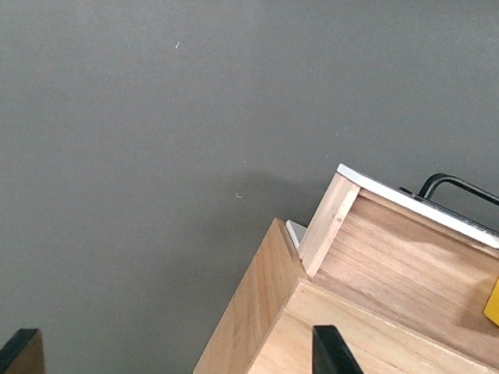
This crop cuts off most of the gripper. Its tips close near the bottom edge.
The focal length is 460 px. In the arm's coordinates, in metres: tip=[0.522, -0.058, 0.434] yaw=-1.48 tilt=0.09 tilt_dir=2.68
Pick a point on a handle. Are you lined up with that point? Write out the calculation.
Handle: pixel (428, 189)
Spot straight below the gripper: (217, 173)
Offset right in the picture: about 0.206 m
Offset up in the picture: about 0.004 m
Picture right, in the arm's axes = (cos(yaw), sin(yaw)) = (cos(-1.48), sin(-1.48)) = (0.091, -0.996)
Picture up, in the arm's axes = (-sin(yaw), cos(yaw)) = (0.996, 0.091)
Move = offset right * picture right + offset up * picture up = 0.206 * (0.091, -0.996) + 0.004 * (0.996, 0.091) = (0.023, -0.205) m
Target = tip + move = (0.522, -0.058) + (0.023, -0.205) = (0.545, -0.263) m
Distance to move = sqrt(0.023^2 + (-0.205)^2) = 0.206 m
Lined up (within 0.02 m)? 0.206 >= 0.02, so no
